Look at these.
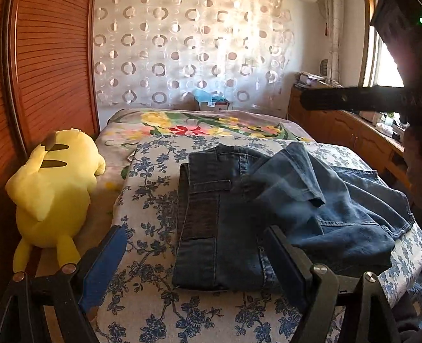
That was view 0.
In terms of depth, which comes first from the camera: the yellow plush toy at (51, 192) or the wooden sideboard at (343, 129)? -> The yellow plush toy.
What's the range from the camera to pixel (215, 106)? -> Approximately 1.84 m.
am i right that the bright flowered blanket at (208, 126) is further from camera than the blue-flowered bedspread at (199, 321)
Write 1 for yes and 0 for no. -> 1
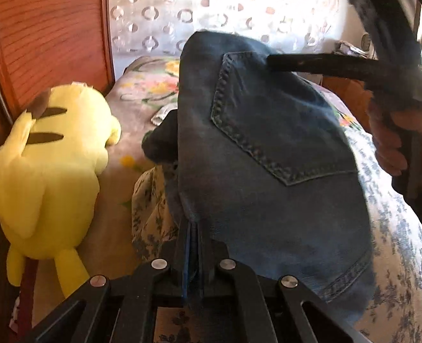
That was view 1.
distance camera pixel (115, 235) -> Approximately 0.32 m.
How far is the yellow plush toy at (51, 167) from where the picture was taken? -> Approximately 0.25 m.
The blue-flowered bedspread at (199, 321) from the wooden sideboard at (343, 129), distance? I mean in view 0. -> Approximately 1.80 m.
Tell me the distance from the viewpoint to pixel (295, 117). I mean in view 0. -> Approximately 2.07 m.
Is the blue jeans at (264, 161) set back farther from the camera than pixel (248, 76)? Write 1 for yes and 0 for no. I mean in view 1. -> 0
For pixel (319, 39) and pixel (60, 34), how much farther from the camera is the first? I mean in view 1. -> Approximately 1.07 m.
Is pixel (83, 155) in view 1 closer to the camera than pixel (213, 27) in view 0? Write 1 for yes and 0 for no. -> 1
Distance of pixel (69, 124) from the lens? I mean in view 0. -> Approximately 0.70 m.
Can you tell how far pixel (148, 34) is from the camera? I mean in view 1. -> Approximately 1.37 m.
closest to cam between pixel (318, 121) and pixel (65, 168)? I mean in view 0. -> Pixel (65, 168).
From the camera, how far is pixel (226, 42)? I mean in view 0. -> Approximately 1.67 m.
